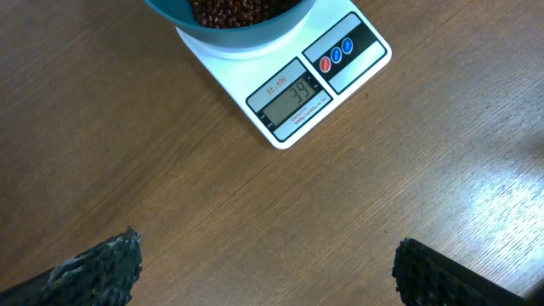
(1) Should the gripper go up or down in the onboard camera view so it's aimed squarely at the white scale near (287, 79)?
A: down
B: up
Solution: B: up
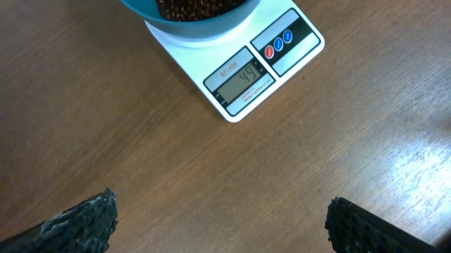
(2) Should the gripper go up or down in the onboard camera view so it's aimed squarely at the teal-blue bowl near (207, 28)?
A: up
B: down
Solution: A: up
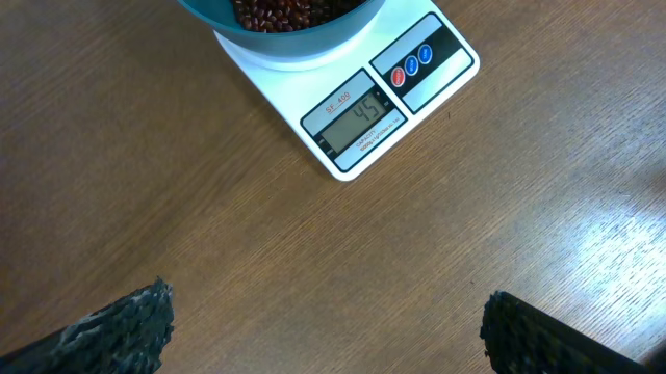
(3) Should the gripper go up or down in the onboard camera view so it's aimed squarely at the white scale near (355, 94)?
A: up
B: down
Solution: A: up
